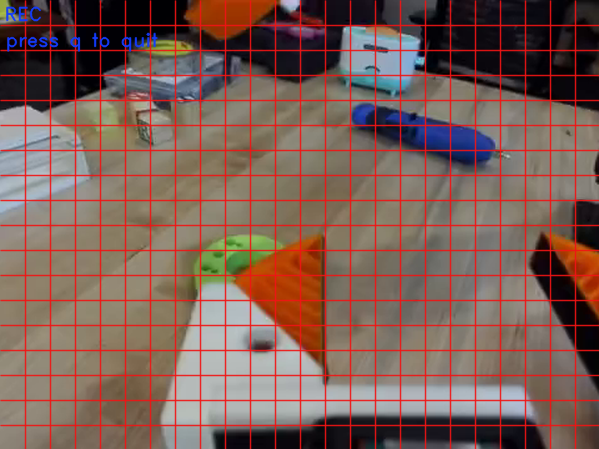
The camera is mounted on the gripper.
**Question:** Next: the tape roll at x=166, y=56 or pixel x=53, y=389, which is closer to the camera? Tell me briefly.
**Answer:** Looks like pixel x=53, y=389.

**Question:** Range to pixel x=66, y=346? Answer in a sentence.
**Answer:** I'd say 13.4 inches.

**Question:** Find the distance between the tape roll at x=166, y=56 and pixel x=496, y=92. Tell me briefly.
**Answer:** 23.7 inches

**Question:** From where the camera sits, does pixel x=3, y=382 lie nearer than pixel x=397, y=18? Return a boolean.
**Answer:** True

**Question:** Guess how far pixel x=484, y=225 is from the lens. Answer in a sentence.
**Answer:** It's 19.7 inches away.

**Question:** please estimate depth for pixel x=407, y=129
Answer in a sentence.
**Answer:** Its depth is about 24.6 inches.

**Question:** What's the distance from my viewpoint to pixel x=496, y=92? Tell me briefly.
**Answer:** 33.9 inches, roughly.

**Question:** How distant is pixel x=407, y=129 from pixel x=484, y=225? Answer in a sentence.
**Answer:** It's about 7.6 inches.

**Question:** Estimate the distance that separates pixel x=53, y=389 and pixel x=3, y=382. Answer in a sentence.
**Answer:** My estimate is 1.3 inches.

